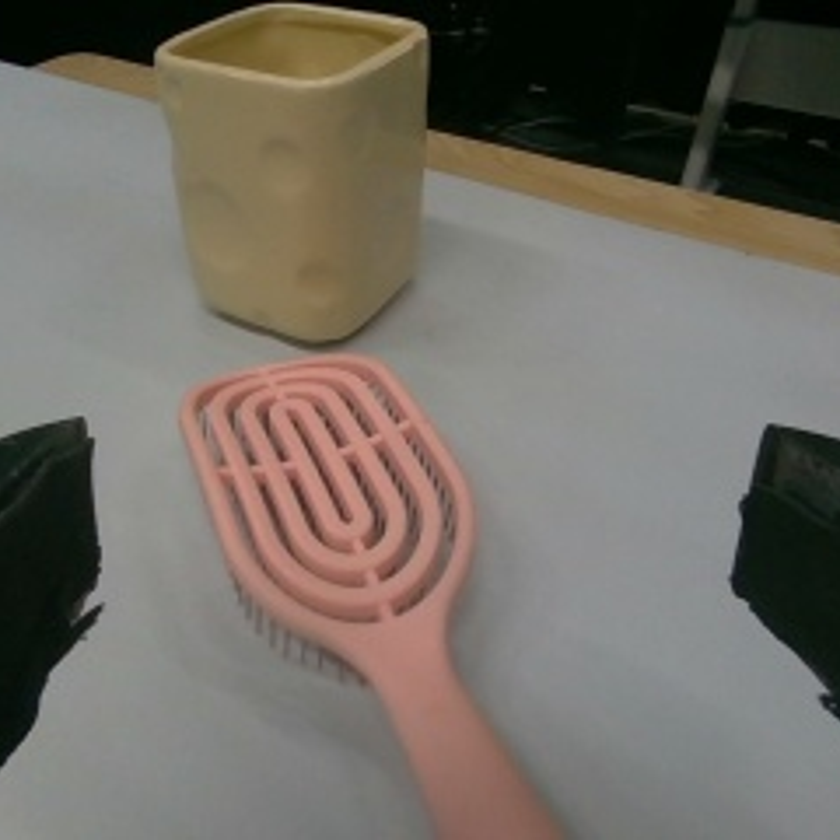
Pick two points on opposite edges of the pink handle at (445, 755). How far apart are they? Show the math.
Physical size: about 2.0 cm
Opposite edges: (418, 772), (490, 728)
Apparent size = sqrt((490 - 418)^2 + (772 - 728)^2) = 84 px
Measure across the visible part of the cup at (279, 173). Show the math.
Physical size: about 9.6 cm
Opposite edges: (176, 173), (421, 173)
Apparent size = 421 - 176 = 245 px
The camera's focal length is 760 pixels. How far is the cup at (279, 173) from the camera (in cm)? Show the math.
Depth = focal length * physical size / apparent size = 760 * 9.6 / 245 = 29.8 cm
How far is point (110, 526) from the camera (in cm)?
25.3
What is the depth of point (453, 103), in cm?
181.5
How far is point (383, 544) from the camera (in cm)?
20.8
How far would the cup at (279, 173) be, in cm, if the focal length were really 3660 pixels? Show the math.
Depth = focal length * physical size / apparent size = 3660 * 9.6 / 245 = 143.4 cm
